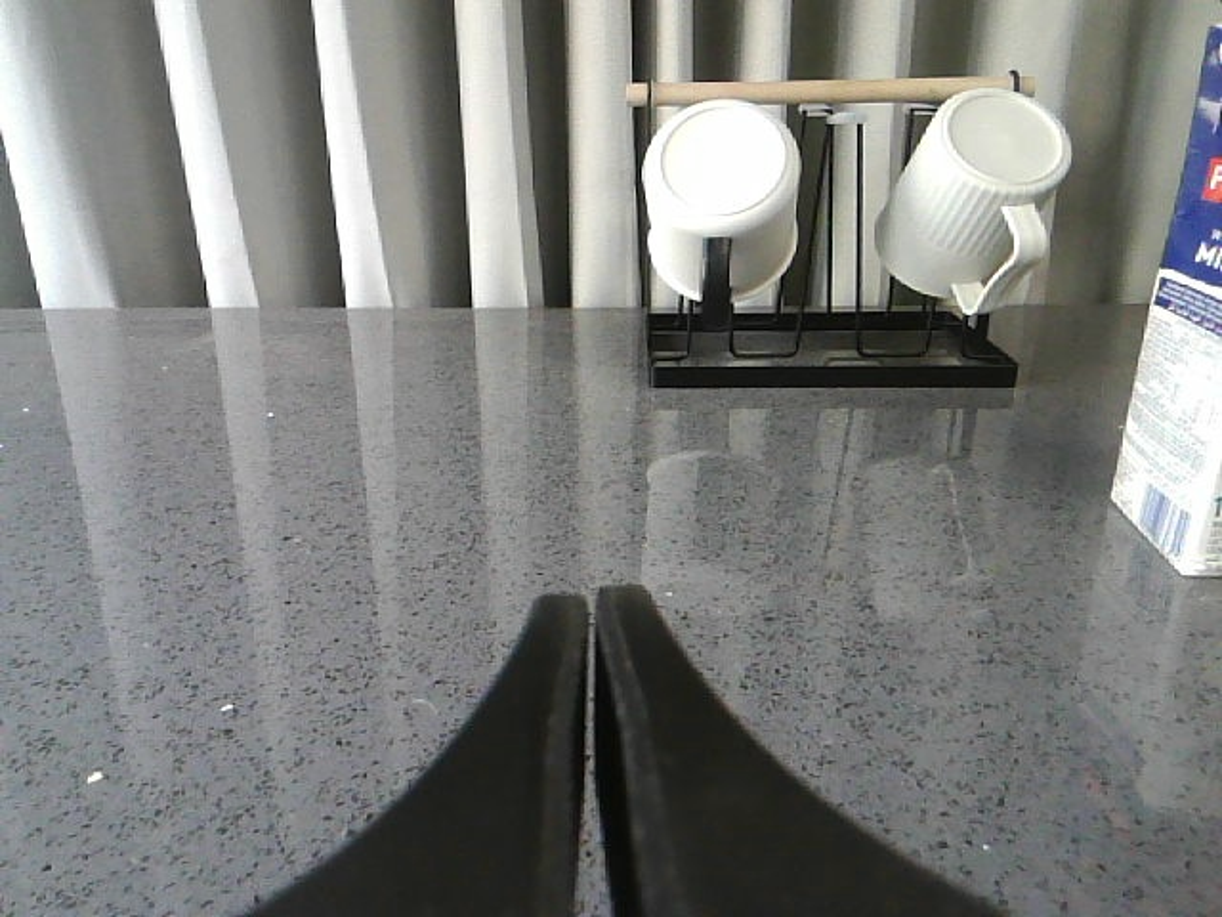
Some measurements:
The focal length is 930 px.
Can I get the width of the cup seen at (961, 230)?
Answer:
8.6 cm or so.
